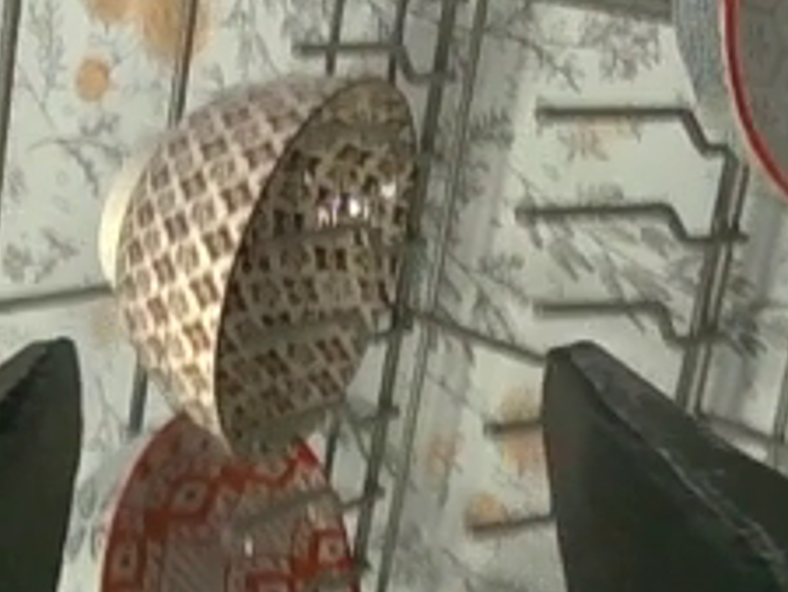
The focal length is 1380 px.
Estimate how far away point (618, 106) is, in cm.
43.6
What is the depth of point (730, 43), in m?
0.27
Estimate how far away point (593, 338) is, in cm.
44.7
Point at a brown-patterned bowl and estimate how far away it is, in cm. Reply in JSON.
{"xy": [285, 296], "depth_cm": 41.3}
